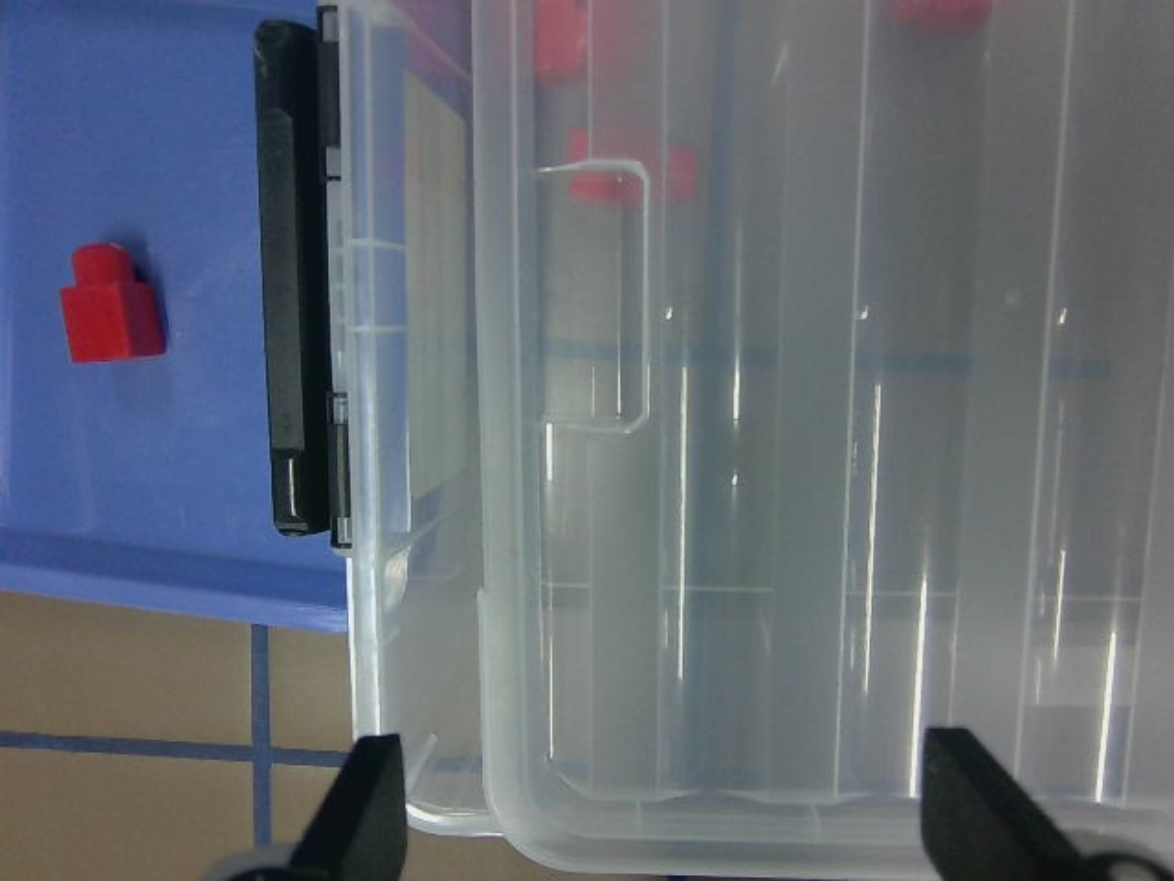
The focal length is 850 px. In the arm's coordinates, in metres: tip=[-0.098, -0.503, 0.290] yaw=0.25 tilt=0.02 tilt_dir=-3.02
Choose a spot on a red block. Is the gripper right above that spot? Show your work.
Red block: pixel (107, 311)
Going straight down, the gripper lands at: (629, 492)
Error right in the image: about -0.252 m
Error up in the image: about 0.099 m
Image right, in the arm's axes = (cos(yaw), sin(yaw)) = (cos(0.25), sin(0.25)) = (0.969, 0.247)
Image up, in the arm's axes = (-sin(yaw), cos(yaw)) = (-0.247, 0.969)
Move = error right * image right + error up * image up = -0.252 * (0.969, 0.247) + 0.099 * (-0.247, 0.969) = (-0.269, 0.034) m
Goal = tip + move = (-0.098, -0.503) + (-0.269, 0.034) = (-0.367, -0.469) m
Length of the move = sqrt((-0.269)^2 + 0.034^2) = 0.271 m
Lined up (within 0.02 m)? 0.271 >= 0.02, so no
